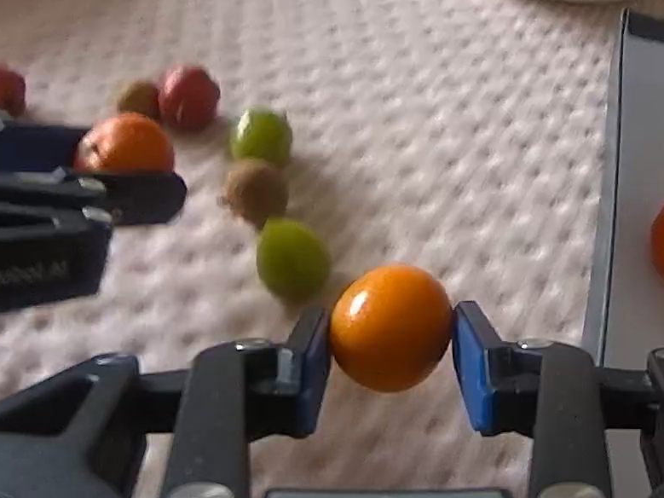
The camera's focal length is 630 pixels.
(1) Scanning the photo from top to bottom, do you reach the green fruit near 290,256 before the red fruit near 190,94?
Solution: no
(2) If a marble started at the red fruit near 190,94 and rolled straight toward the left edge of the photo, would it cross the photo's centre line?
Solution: no
